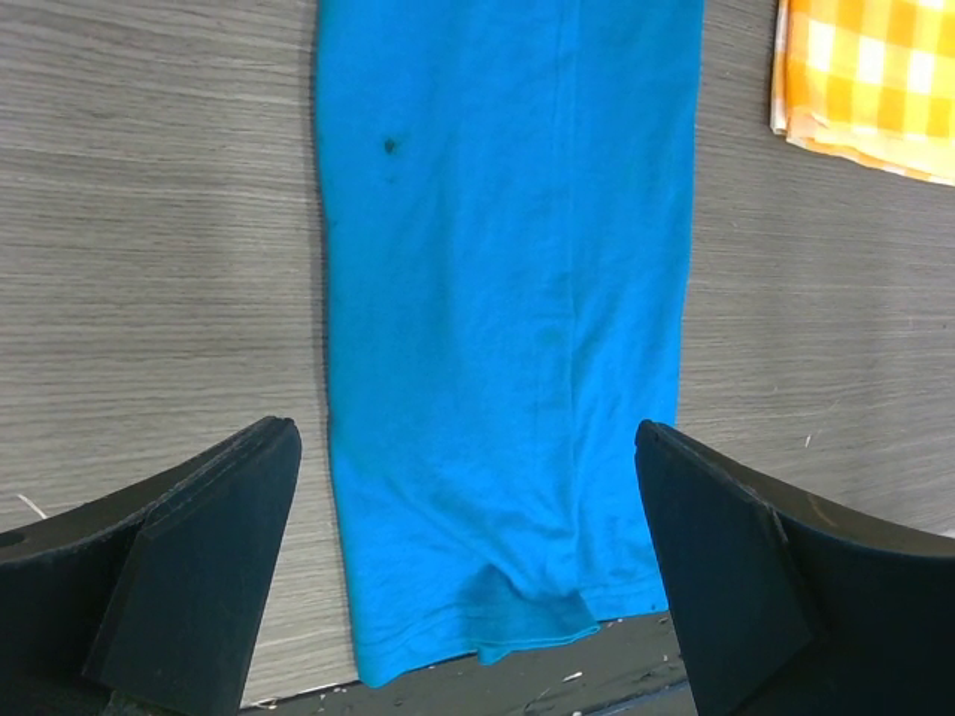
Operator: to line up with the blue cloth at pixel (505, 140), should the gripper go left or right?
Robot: right
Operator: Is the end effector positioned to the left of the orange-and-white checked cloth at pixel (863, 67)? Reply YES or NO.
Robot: YES
